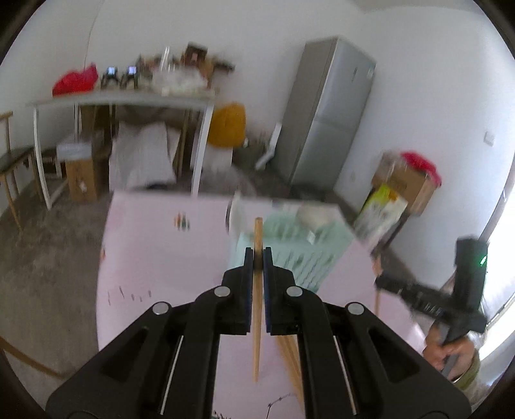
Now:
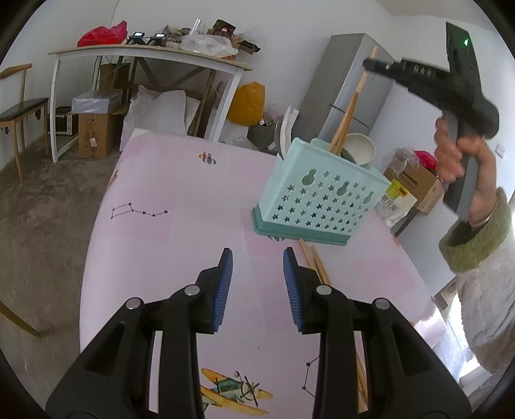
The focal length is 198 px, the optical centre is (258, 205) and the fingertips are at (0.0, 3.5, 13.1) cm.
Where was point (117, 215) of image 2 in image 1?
[112, 299]
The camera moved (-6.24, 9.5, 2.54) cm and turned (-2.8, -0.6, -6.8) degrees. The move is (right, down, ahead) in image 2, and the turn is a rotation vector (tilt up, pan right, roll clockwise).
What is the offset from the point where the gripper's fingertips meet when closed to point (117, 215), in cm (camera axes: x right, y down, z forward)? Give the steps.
Match in image 1: (112, 299)
Lens distortion: too large to triangulate
Depth ≈ 20.2 cm
Right of the camera ≈ -17.8 cm
Down from the camera ≈ 1.3 cm
Offset = (right, down, depth) − fingertips = (-17.8, 1.3, 20.2) − (0.0, 3.5, 13.1) = (-17.8, -2.2, 7.1) cm
Between the fingers? no
